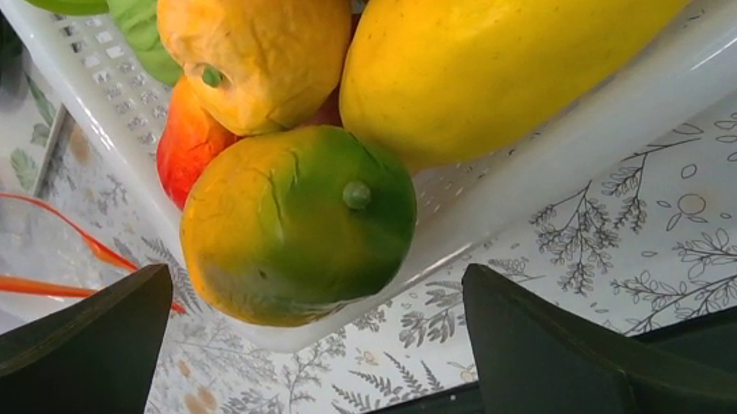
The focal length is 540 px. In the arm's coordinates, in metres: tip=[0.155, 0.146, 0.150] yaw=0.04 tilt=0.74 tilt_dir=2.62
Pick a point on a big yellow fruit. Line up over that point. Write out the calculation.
Big yellow fruit: at (538, 2)
Spot straight below the gripper: (315, 279)
Error right in the image ~ 0.041 m
Error up in the image ~ 0.074 m
Image right, in the arm's axes = (cos(yaw), sin(yaw)) = (cos(0.04), sin(0.04)) = (0.999, 0.040)
Image up, in the arm's axes = (-sin(yaw), cos(yaw)) = (-0.040, 0.999)
Move = error right * image right + error up * image up = 0.041 * (0.999, 0.040) + 0.074 * (-0.040, 0.999) = (0.038, 0.076) m
Goal = tip + move = (0.155, 0.146) + (0.038, 0.076) = (0.193, 0.222) m
Length of the move = sqrt(0.038**2 + 0.076**2) = 0.085 m
Lined up to begin with (within 0.02 m)? 0.085 >= 0.02, so no
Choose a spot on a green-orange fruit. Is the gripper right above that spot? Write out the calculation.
Green-orange fruit: at (299, 226)
Spot straight below the gripper: (315, 279)
Error right in the image ~ 0.007 m (as if seen from straight overhead; perspective puts the point's pixel left of the landing spot)
Error up in the image ~ 0.027 m
Image right, in the arm's axes = (cos(yaw), sin(yaw)) = (cos(0.04), sin(0.04)) = (0.999, 0.040)
Image up, in the arm's axes = (-sin(yaw), cos(yaw)) = (-0.040, 0.999)
Move = error right * image right + error up * image up = 0.007 * (0.999, 0.040) + 0.027 * (-0.040, 0.999) = (0.006, 0.027) m
Goal = tip + move = (0.155, 0.146) + (0.006, 0.027) = (0.161, 0.173) m
Length of the move = sqrt(0.006**2 + 0.027**2) = 0.028 m
Lined up (within 0.02 m)? 0.028 >= 0.02, so no
